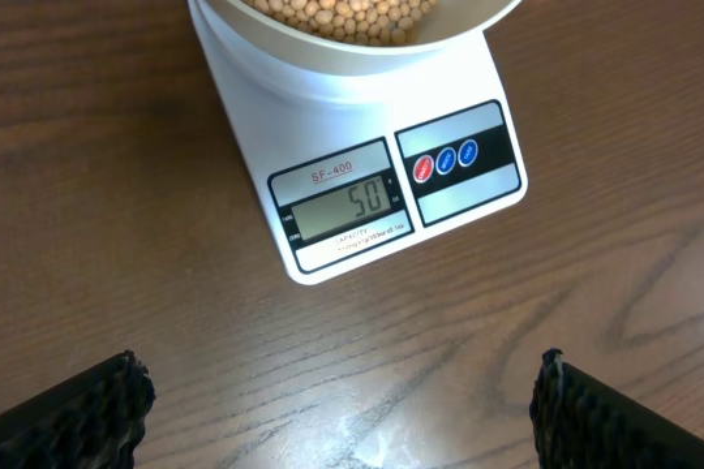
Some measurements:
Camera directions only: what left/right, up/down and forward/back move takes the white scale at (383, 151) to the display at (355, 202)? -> left 0.015 m, down 0.028 m and back 0.002 m
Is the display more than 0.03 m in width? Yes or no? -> no
